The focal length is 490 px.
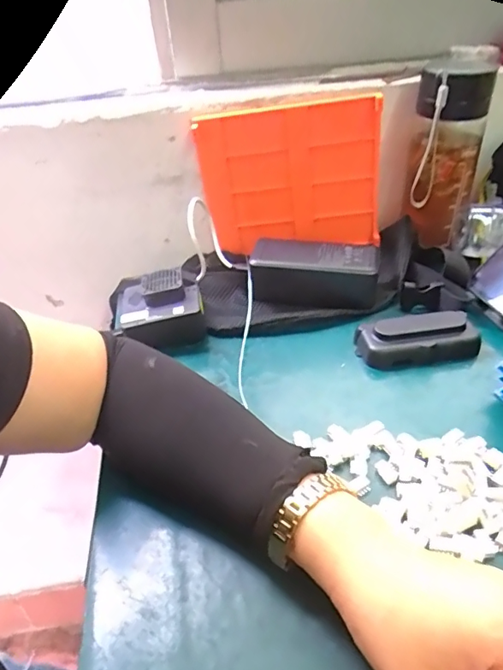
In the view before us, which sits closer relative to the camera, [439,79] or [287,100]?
[439,79]

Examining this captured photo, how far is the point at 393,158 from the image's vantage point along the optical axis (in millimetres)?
588

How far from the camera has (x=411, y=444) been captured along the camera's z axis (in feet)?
1.20

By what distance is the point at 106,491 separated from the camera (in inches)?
14.03

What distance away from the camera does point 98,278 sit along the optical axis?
0.59 metres

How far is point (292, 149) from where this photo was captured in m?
0.53

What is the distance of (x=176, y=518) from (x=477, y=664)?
0.20m

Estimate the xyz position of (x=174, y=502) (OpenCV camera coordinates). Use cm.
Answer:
(-5.2, 11.3, 33.3)

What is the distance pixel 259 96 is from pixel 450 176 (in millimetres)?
226

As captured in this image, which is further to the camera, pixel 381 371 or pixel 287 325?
pixel 287 325

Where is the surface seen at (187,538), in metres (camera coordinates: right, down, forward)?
(-0.042, 0.134, 0.325)

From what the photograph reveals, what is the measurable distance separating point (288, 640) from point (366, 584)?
0.07 meters

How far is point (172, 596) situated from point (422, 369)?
279mm

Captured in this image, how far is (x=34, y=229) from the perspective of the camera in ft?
1.84

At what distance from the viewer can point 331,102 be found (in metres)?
0.50

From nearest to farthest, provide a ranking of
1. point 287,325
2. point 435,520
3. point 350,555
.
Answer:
point 350,555
point 435,520
point 287,325

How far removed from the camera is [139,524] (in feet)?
1.10

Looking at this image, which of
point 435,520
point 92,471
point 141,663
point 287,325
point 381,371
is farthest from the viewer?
point 92,471

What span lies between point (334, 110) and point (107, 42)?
369 millimetres

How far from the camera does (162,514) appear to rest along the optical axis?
34.0 centimetres

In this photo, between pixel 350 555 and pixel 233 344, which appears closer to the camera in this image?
pixel 350 555

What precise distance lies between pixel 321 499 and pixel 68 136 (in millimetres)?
439

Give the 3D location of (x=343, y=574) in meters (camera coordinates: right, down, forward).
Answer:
(0.044, 0.116, 0.239)
